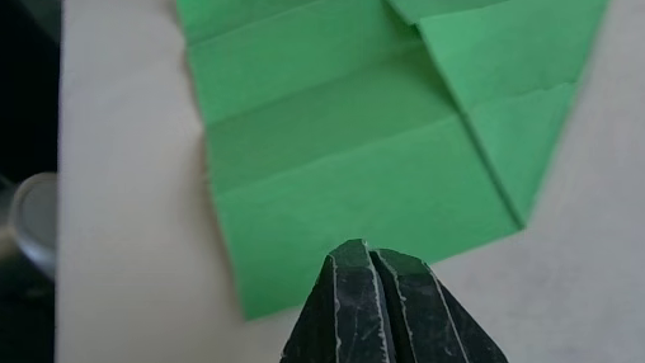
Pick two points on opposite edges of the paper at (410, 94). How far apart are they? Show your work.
Physical size ≈ 12.1 cm
Opposite edges: (208, 150), (590, 45)
Size in pixels = √((590 - 208)² + (150 - 45)²) = 396 px
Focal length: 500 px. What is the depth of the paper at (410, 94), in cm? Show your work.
Depth = focal length · physical size / size in pixels = 500 · 12.1 / 396 = 15.3 cm
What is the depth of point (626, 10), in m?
0.15
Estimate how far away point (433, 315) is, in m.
0.07
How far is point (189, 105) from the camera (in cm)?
17.7
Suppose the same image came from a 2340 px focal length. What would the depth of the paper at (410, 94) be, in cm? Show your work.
Depth = focal length · physical size / size in pixels = 2340 · 12.1 / 396 = 71.5 cm
